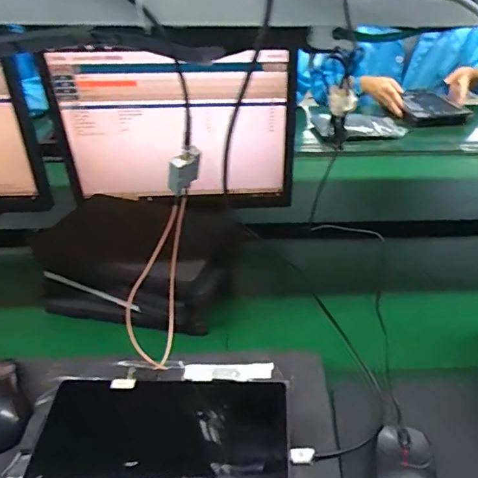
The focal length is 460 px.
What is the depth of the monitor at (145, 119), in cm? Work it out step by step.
Endpoints: (50, 104), (294, 104)
Physical size ≈ 38.4 cm
Apparent size = 294 - 50 = 244 px
Depth = focal length * physical size / apparent size = 460 * 38.4 / 244 = 72.4 cm
